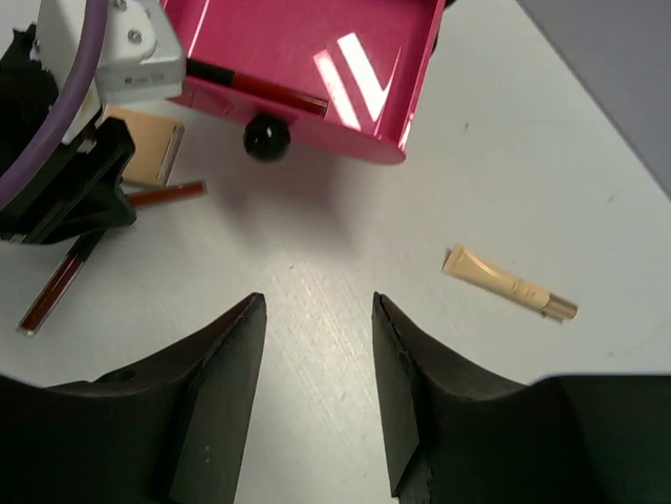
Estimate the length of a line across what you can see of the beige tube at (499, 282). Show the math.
Physical size ≈ 13.0 cm
Edge pixels: (446, 255), (572, 319)
Size in the image = √((572 - 446)² + (319 - 255)²) = 141 px
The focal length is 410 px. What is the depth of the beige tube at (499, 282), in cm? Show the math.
Depth = focal length × physical size / size in the image = 410 × 13.0 / 141 = 37.8 cm
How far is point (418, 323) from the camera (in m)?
0.361
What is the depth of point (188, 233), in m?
0.353
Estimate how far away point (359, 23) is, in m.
0.288
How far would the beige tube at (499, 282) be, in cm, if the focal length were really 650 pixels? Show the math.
Depth = focal length × physical size / size in the image = 650 × 13.0 / 141 = 59.9 cm
